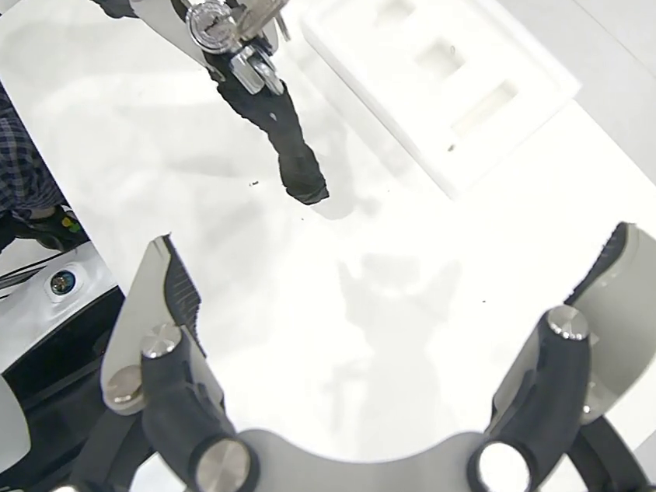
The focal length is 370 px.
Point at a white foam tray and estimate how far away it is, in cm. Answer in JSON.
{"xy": [434, 57], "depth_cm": 46.1}
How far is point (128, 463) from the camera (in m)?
0.073
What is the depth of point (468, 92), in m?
0.450
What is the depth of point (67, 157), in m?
0.482
